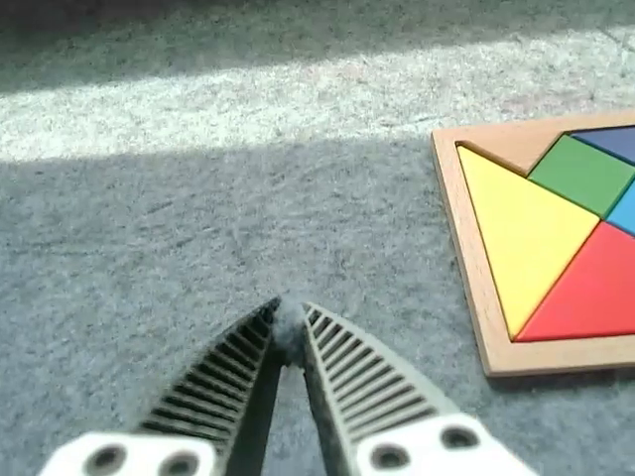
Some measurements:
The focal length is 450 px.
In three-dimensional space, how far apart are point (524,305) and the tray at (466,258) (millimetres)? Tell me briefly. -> Around 28 millimeters.
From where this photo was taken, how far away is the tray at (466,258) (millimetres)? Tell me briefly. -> The camera is 182 millimeters from the tray at (466,258).
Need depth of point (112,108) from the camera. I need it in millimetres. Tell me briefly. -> I'd estimate 266 millimeters.
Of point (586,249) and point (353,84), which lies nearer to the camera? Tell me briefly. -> Point (586,249) is closest.
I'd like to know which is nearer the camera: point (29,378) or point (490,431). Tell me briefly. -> Should be point (490,431).
